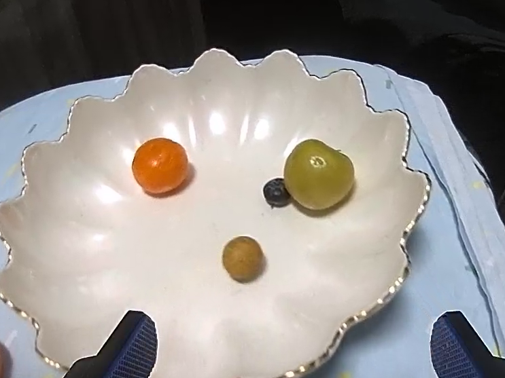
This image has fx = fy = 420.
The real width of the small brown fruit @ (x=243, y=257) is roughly three centimetres.
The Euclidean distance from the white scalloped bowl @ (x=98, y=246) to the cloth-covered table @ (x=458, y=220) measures twenty-six centimetres.
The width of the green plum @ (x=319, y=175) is five centimetres.
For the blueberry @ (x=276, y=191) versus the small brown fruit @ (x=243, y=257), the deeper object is the blueberry.
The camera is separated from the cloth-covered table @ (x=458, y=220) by twenty-nine centimetres.
